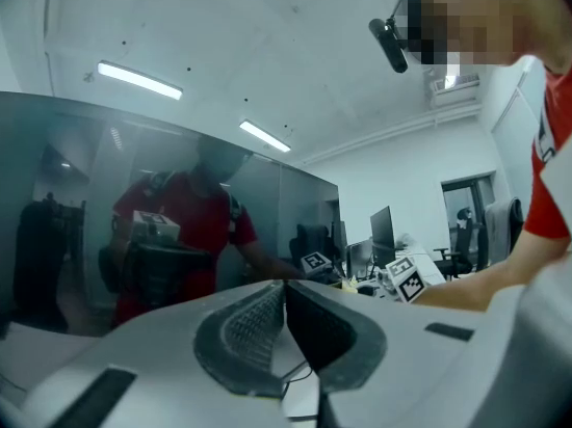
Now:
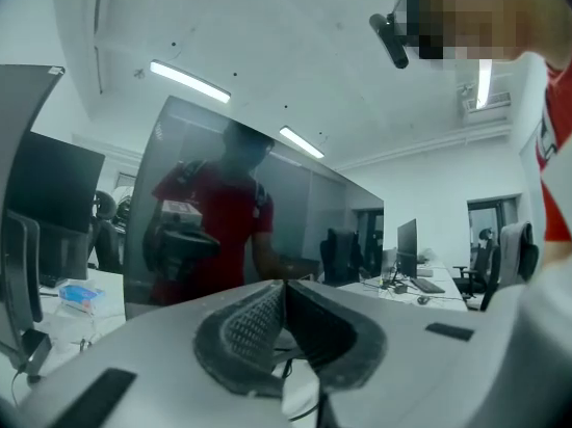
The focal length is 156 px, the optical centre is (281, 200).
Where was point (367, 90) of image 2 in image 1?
[329, 77]
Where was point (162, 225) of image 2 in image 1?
moved
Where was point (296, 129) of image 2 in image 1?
[258, 122]
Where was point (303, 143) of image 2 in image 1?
[266, 137]
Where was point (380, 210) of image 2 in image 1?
[331, 200]
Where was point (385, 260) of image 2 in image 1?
[360, 251]
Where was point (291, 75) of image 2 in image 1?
[247, 65]
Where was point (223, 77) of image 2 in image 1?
[174, 72]
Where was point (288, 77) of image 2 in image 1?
[244, 68]
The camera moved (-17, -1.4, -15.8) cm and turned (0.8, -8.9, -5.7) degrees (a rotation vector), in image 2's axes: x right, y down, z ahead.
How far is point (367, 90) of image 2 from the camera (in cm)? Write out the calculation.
In image 1: (329, 77)
Lens distortion: too large to triangulate
Estimated depth ≈ 216.2 cm
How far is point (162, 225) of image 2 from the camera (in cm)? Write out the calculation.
In image 1: it moved, so can't triangulate
Estimated depth ≈ 13.9 cm
